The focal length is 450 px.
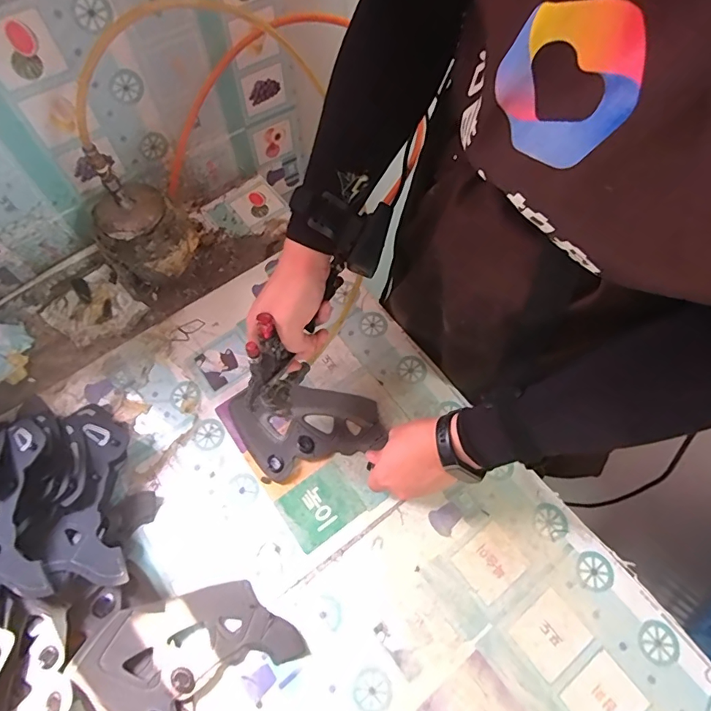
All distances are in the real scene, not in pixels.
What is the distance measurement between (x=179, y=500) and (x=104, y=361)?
9.03 inches

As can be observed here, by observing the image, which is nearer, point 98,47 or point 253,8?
point 98,47

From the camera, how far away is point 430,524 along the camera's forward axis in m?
0.520

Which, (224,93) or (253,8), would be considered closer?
(253,8)

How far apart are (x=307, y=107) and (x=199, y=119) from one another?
0.186 metres

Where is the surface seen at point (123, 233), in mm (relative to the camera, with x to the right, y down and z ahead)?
(-286, -150, 555)

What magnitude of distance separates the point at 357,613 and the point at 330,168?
0.456 m

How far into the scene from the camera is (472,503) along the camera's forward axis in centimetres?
53.0

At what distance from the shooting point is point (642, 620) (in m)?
0.478

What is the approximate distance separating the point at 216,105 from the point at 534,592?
741mm

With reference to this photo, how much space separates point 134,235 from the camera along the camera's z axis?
0.557m

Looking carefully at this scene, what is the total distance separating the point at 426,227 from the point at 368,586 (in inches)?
15.35

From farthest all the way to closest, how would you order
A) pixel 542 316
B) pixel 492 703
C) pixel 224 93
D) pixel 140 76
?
pixel 224 93, pixel 140 76, pixel 492 703, pixel 542 316

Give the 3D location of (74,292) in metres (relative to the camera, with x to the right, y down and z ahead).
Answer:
(-0.400, -0.089, 0.643)

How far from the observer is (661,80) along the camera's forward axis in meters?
0.192

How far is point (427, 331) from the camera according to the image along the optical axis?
1.851 ft

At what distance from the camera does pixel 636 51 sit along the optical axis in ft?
0.638

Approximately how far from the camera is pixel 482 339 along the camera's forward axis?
0.464 meters

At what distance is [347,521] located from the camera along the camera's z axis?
20.78 inches

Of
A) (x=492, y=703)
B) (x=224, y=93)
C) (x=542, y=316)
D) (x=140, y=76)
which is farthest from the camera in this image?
(x=224, y=93)

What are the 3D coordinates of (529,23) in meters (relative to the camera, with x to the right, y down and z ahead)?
(0.082, -0.157, 0.213)

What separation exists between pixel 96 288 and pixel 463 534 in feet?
1.990

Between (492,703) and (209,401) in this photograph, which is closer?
(492,703)
